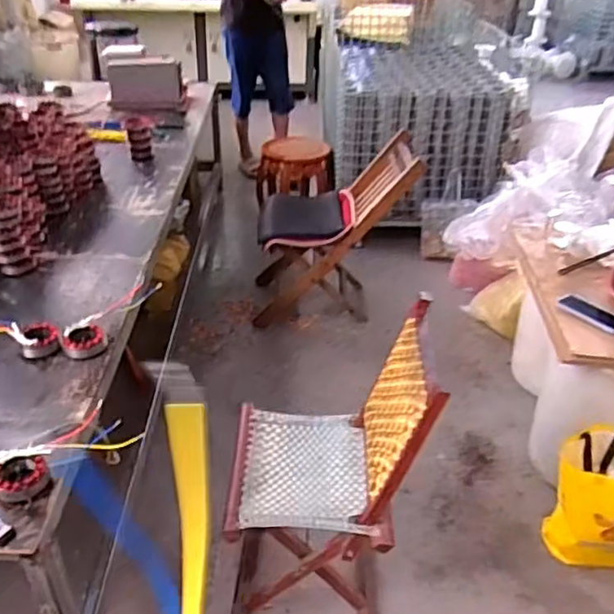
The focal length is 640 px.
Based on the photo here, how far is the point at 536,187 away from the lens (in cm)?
237.0

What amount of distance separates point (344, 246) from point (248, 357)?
502 millimetres

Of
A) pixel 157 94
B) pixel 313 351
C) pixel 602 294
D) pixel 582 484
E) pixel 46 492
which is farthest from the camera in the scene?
pixel 157 94

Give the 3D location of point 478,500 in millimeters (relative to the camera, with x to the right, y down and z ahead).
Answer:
(468, 529, 1737)

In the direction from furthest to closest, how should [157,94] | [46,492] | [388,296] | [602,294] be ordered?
[388,296] → [157,94] → [602,294] → [46,492]

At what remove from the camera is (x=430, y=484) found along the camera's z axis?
175.3 centimetres

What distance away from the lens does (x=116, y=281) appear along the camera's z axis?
1.619 metres

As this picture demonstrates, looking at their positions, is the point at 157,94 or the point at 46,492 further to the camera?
the point at 157,94

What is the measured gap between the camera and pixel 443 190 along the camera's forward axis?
9.148 feet

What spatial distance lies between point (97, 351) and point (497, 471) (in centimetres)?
115.0

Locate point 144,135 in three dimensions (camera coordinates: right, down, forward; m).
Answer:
(-0.571, -0.599, 2.250)

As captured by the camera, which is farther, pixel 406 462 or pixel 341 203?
pixel 341 203

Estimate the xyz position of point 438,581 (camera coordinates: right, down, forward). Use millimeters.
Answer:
(307, 642, 1470)

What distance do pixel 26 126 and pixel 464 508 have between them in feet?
5.572

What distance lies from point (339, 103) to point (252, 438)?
182.8 centimetres

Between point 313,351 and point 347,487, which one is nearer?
point 347,487

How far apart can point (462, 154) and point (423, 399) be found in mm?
1910

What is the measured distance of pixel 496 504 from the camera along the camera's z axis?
1725mm

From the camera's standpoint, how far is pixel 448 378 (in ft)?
7.162

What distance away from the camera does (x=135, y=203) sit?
1974 millimetres

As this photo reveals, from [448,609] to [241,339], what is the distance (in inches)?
45.08

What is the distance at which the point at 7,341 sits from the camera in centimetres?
131.3

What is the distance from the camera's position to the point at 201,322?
7.604 feet
